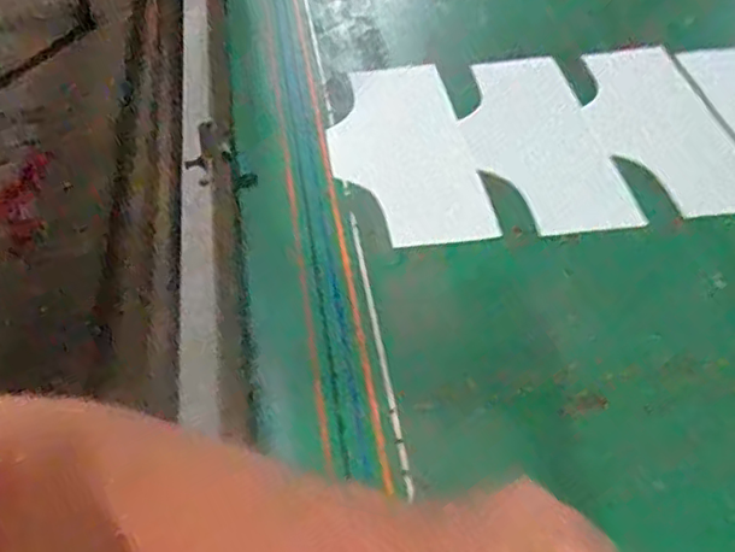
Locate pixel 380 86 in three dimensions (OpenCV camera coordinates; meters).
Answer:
(0.017, -0.252, 0.940)

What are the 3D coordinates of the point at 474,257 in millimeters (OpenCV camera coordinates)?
(114, -20, 763)

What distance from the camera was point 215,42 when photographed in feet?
3.62

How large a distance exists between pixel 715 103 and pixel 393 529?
816mm

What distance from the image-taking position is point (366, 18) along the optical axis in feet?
3.63

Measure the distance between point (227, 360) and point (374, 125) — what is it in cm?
38.5

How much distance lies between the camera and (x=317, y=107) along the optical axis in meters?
0.94

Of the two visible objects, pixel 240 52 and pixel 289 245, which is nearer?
pixel 289 245

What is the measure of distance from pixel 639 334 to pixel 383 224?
28.7 cm

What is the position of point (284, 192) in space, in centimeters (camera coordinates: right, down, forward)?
(-10.1, -10.2, 87.2)

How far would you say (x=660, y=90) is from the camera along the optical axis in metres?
0.98

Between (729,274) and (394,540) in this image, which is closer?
(394,540)

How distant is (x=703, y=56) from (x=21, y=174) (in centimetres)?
101.9

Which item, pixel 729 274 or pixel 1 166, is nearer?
pixel 729 274

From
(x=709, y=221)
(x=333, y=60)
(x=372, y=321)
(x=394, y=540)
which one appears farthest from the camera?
(x=333, y=60)

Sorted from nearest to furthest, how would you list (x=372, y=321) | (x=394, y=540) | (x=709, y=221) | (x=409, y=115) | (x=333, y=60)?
(x=394, y=540) → (x=372, y=321) → (x=709, y=221) → (x=409, y=115) → (x=333, y=60)

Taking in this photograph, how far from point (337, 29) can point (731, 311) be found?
2.269 feet

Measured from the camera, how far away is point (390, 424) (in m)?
0.64

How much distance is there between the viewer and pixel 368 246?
30.40 inches

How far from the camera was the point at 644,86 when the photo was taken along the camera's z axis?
98.5cm

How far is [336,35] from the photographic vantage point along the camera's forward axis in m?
1.08

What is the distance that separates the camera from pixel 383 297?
29.43 inches

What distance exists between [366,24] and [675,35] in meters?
0.47
